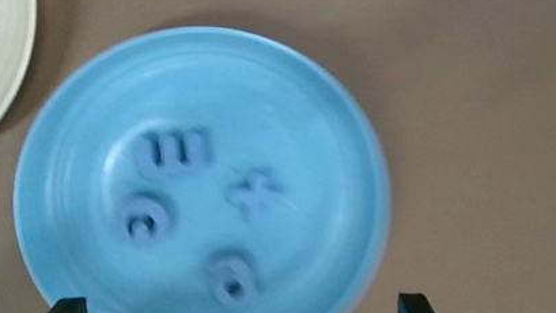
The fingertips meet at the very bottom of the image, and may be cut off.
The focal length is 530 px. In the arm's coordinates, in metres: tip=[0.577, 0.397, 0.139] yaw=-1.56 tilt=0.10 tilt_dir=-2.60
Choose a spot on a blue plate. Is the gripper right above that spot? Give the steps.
Blue plate: pixel (203, 185)
Going straight down, the gripper lands at: (244, 168)
Gap right in the picture ≈ -0.024 m
Gap up in the picture ≈ -0.010 m
Picture right, in the arm's axes = (cos(yaw), sin(yaw)) = (cos(-1.56), sin(-1.56)) = (0.011, -1.000)
Picture up, in the arm's axes = (-sin(yaw), cos(yaw)) = (1.000, 0.011)
Move = gap right × picture right + gap up × picture up = -0.024 × (0.011, -1.000) + (-0.010) × (1.000, 0.011) = (-0.010, 0.024) m
New position = tip + move = (0.577, 0.397) + (-0.010, 0.024) = (0.567, 0.421) m
Length of the move = √((-0.010)² + 0.024²) = 0.026 m
Lined up (within 0.02 m)? 0.026 ≥ 0.02, so no
